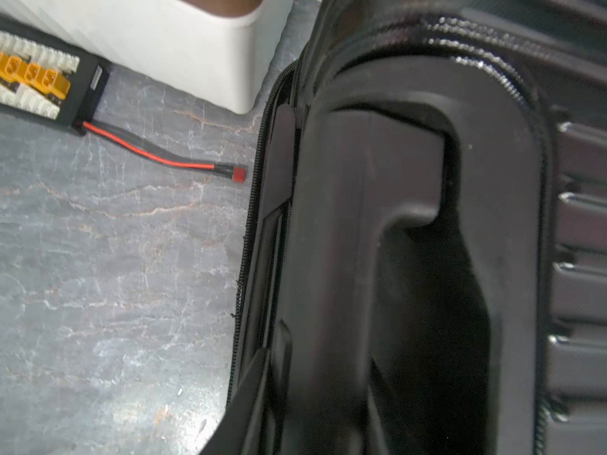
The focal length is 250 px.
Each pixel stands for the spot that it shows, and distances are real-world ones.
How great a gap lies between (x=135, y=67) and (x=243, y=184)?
0.136 m

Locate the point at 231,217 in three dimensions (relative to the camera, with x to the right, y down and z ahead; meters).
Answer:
(-0.072, -0.010, 0.256)

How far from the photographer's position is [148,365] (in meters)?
0.233

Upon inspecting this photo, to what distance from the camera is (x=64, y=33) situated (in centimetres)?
21.7

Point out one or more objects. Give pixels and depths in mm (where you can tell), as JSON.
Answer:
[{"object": "connector board", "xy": [8, 75], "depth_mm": 212}, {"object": "side handle", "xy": [339, 244]}, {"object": "zipper track", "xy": [252, 220]}]

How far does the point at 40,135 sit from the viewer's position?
23.1 cm

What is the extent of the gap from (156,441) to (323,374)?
26.0 cm

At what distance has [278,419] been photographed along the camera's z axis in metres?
0.064

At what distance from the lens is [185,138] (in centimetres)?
25.4

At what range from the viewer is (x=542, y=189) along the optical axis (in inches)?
2.69

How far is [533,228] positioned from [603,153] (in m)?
0.040

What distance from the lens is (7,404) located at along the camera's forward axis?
21.2cm

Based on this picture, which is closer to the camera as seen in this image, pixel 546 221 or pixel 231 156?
pixel 546 221

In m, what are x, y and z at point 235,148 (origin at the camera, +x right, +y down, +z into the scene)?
(-0.070, -0.076, 0.262)

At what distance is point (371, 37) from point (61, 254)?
289 mm

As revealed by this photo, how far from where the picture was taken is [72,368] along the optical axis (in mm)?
222

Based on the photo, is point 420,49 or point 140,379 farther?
point 140,379
